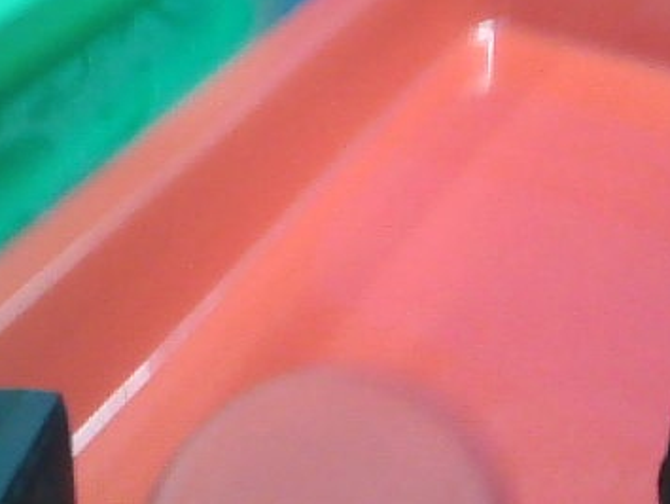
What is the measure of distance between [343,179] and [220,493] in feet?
0.499

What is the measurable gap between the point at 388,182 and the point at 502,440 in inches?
3.12

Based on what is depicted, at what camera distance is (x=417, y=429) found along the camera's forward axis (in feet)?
0.322

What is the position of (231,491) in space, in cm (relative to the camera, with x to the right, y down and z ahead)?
(-1.0, 2.4, 9.5)

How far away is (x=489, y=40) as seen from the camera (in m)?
0.276

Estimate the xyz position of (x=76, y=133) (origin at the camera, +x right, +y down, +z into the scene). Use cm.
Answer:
(-7.3, -3.4, 27.0)

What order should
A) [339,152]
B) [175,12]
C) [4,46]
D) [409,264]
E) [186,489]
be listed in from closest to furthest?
[186,489], [409,264], [339,152], [4,46], [175,12]

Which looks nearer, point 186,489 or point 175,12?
point 186,489

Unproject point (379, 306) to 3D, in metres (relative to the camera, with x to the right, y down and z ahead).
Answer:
(0.010, 0.012, 0.212)

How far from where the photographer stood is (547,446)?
184mm

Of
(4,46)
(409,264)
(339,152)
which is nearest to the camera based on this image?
(409,264)

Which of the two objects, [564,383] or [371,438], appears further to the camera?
[564,383]

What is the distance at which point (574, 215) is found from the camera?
226mm

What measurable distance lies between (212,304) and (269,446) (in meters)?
0.119

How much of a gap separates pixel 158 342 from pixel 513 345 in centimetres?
7.7

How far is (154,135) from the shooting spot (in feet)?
0.696

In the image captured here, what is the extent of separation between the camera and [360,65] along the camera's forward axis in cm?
24.9

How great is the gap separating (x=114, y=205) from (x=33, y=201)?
6.2 cm

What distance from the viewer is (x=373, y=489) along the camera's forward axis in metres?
0.094

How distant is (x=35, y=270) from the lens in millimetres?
187

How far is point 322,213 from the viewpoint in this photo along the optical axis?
0.764 ft

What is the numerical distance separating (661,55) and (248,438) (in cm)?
20.1

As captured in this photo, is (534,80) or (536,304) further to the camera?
(534,80)
